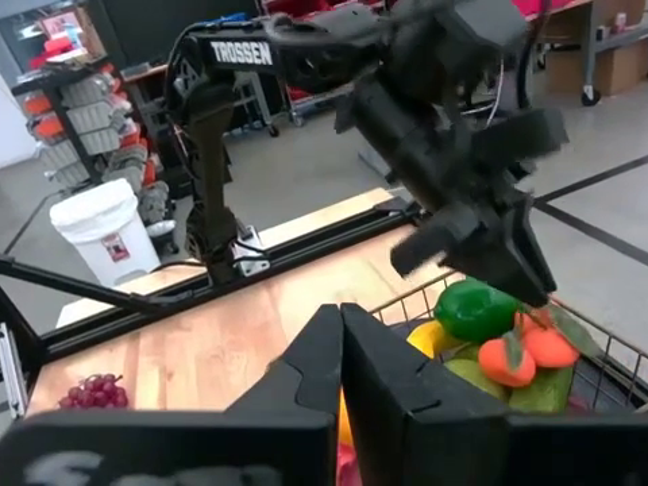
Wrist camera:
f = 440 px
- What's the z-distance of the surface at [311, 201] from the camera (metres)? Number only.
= 2.94
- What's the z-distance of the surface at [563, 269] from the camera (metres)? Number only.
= 1.87
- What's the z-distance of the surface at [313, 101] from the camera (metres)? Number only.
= 4.59
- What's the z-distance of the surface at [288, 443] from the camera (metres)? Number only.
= 0.03
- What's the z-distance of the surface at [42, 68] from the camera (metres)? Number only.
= 2.25
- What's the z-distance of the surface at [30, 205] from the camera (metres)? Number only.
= 4.15
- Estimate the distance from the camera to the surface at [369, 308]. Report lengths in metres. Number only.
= 0.67
